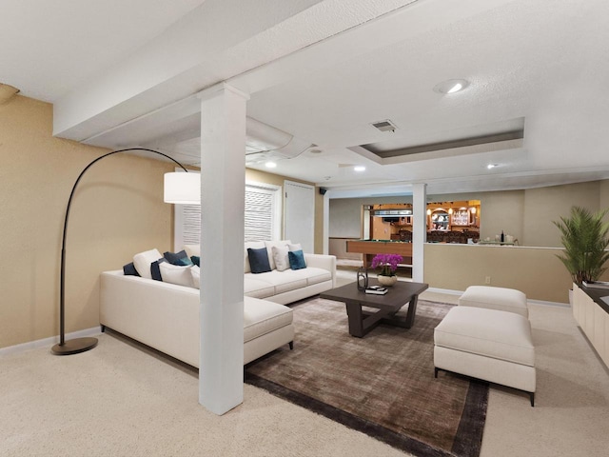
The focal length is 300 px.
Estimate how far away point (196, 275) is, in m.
2.80
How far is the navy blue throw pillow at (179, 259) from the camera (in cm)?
374.2
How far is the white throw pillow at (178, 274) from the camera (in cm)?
289.3
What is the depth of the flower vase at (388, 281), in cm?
393.0
